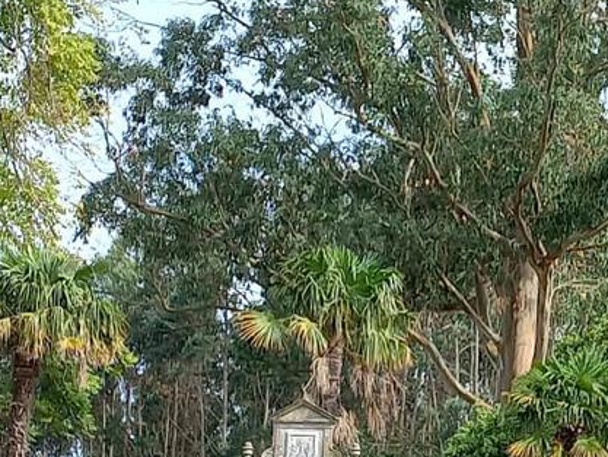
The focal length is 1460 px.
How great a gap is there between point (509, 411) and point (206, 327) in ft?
60.2

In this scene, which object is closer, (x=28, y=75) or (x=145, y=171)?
(x=28, y=75)

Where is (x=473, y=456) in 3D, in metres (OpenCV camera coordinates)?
(2.28, 3.12, 20.57)

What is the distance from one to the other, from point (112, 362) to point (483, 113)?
22.3ft

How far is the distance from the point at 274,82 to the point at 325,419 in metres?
6.33

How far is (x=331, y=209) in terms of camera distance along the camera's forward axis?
948 inches

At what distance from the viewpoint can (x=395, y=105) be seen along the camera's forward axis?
2247 cm

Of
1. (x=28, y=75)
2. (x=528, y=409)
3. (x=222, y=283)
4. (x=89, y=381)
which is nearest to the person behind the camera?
(x=28, y=75)

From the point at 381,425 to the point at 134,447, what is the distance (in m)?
20.0

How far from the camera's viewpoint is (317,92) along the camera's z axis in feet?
77.7

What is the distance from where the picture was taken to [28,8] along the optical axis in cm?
1310

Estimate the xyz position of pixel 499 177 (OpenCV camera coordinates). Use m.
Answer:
(2.82, -0.75, 21.92)

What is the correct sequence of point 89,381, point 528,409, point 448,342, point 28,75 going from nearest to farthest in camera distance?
1. point 28,75
2. point 528,409
3. point 89,381
4. point 448,342

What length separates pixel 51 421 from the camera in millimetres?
24397

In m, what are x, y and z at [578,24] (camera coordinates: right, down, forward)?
(3.77, -2.84, 20.91)

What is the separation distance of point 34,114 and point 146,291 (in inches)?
681

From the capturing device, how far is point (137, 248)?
83.2 ft

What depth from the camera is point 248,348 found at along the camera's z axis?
38061 mm

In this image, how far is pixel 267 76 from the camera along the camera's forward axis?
24039mm

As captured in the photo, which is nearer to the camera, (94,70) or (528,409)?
(94,70)

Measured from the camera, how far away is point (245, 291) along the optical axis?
26420mm

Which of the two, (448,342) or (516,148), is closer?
(516,148)

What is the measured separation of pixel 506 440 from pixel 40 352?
22.3ft
